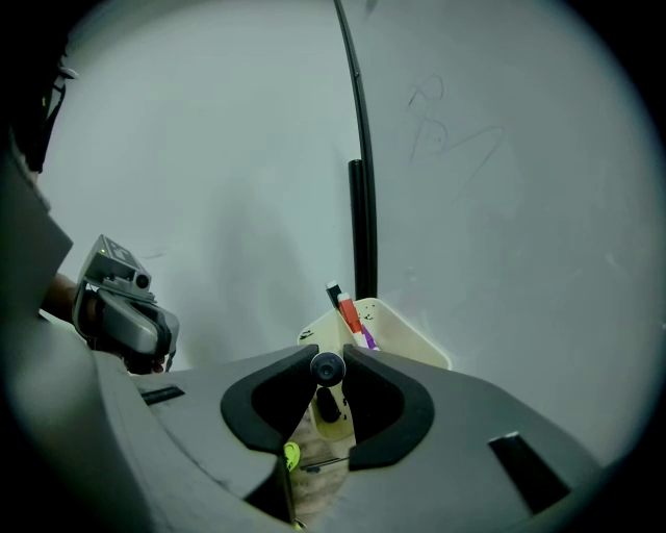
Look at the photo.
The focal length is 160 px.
[request] Is the holder near (416, 338) further away from the camera than the red marker near (349, 311)? Return a boolean.
[reply] False
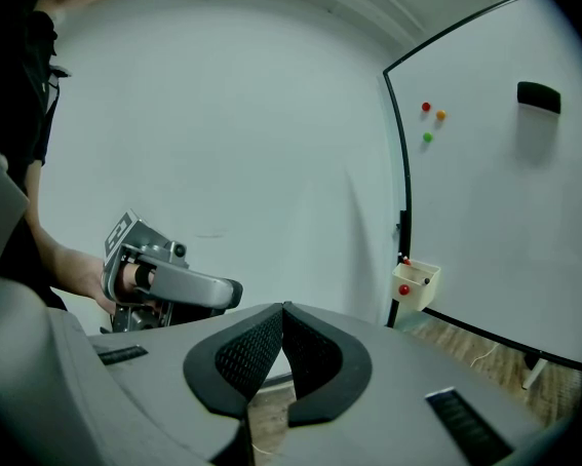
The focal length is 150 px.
[request] Is the surface at (312, 320) further away from the camera than the surface at (311, 98)? Return a boolean.
[reply] False
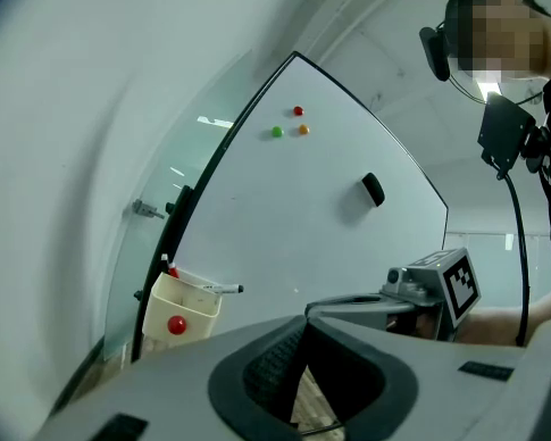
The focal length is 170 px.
[request] Is the red magnet near (175, 325) further away from the camera than the black eraser near (372, 188)? Return a boolean.
[reply] False
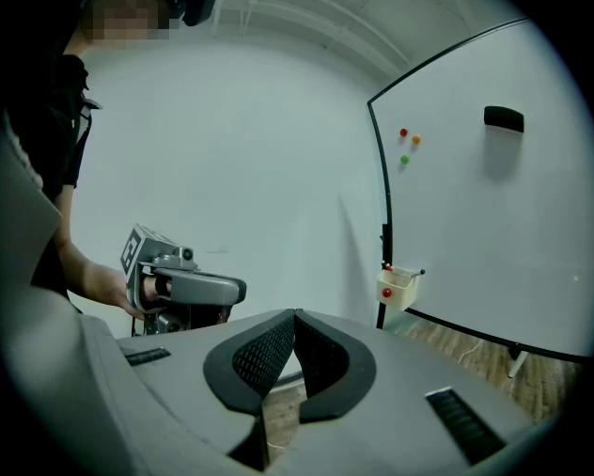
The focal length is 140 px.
[request] Is the thin marker near (419, 273) further away from the camera than the surface at (273, 185)? Return a boolean.
[reply] False
